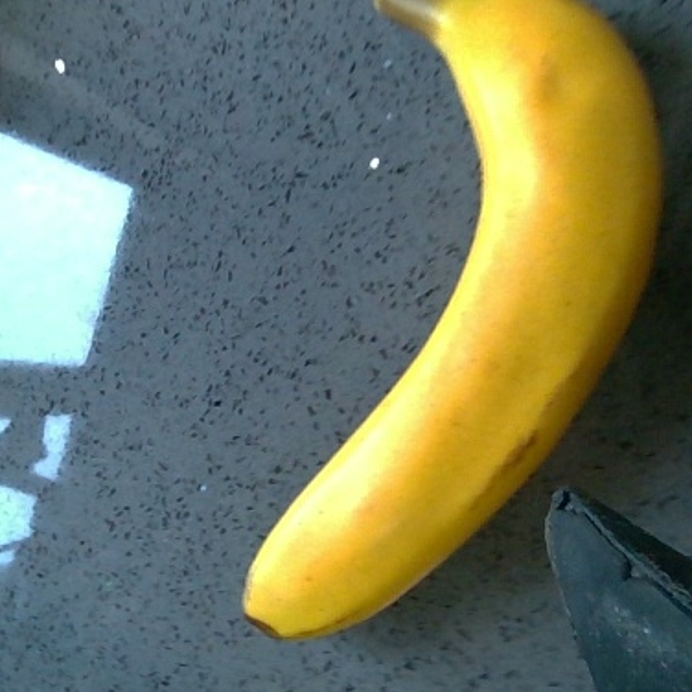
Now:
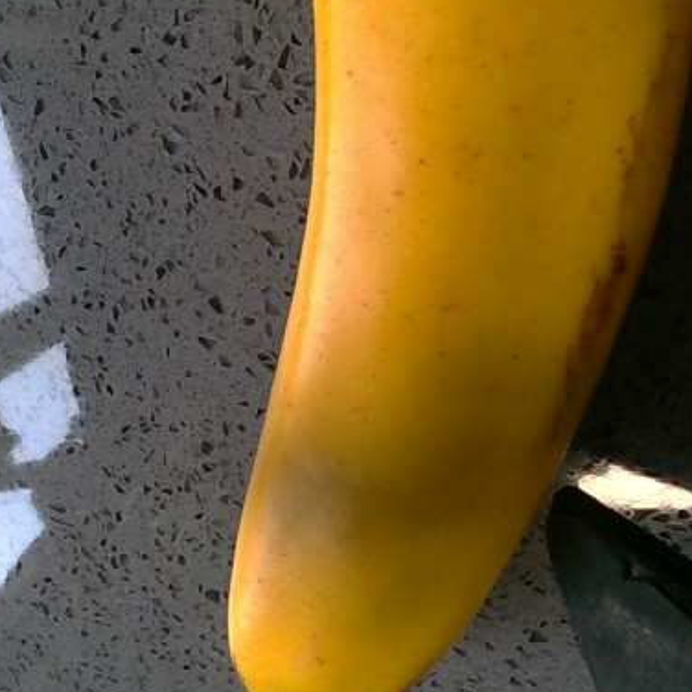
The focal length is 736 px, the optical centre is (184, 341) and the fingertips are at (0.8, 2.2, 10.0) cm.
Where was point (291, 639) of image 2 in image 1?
[299, 560]
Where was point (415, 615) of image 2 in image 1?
[370, 570]
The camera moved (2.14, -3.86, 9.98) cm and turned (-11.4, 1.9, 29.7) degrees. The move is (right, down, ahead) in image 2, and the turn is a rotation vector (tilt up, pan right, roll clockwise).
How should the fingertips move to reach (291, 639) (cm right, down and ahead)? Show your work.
Match in image 1: (299, 560)
Lens distortion: small
Corrected for the turn = (299, 560) rotated by (11.4, -1.9, -29.7) degrees = (326, 337)
Disparity in y = 337 - 639 = -302 px
Pixels from centre = 337 - 341 = -4 px
Depth = (focal length * move down - pixels from centre * move ahead) / disparity = (736 * (-3.86) - (-4) * 9.98) / (-302) = (-2840.96 - (-39.92)) / (-302) = -2801.04 / (-302) = 9.3 cm
Right of the camera = (x - centre x) * depth / focal length = (291 - 184) * 9.3 / 736 = 1.4 cm
Down from the camera = (y - centre y) * depth / focal length = (639 - 341) * 9.3 / 736 = 3.8 cm
Offset = (right, down, depth) - fingertips = (1.4, 3.8, 9.3) - (0.8, 2.2, 10.0) = (0.6, 1.6, -0.7) cm
Between the fingers? yes
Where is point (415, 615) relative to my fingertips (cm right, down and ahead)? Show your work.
Match in image 1: (370, 570)
Lens distortion: small
Corrected for the turn = (370, 570) rotated by (11.4, -1.9, -29.7) degrees = (390, 312)
Disparity in y = 312 - 615 = -303 px
Pixels from centre = 312 - 341 = -29 px
Depth = (focal length * move down - pixels from centre * move ahead) / disparity = (736 * (-3.86) - (-29) * 9.98) / (-303) = (-2840.96 - (-289.42)) / (-303) = -2551.54 / (-303) = 8.4 cm
Right of the camera = (x - centre x) * depth / focal length = (415 - 184) * 8.4 / 736 = 2.6 cm
Down from the camera = (y - centre y) * depth / focal length = (615 - 341) * 8.4 / 736 = 3.1 cm
Offset = (right, down, depth) - fingertips = (2.6, 3.1, 8.4) - (0.8, 2.2, 10.0) = (1.8, 0.9, -1.6) cm
Between the fingers? yes
